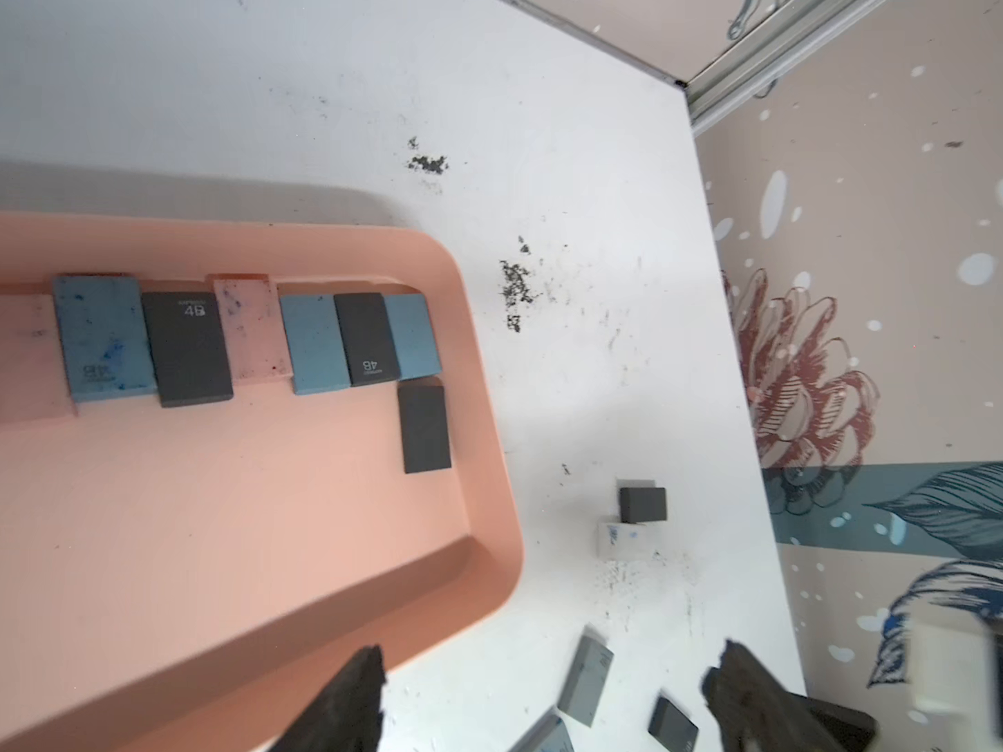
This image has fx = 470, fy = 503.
Operator: Suppose the robot is aiming for the blue eraser located at 101,320 but is positioned above the dark eraser located at 424,426 by mistake. To fix this, should it move left or right?
Robot: Left.
Operator: Excluding the object nearer the left edge of the view, which one remains, the blue eraser located at 101,320 or the dark eraser located at 424,426?
Robot: The dark eraser.
Operator: Bucketing x into two bins where bin 0 is the left half, which does the blue-stained grey eraser located at 309,312 fall in, column 0 or column 1?
Robot: Column 0.
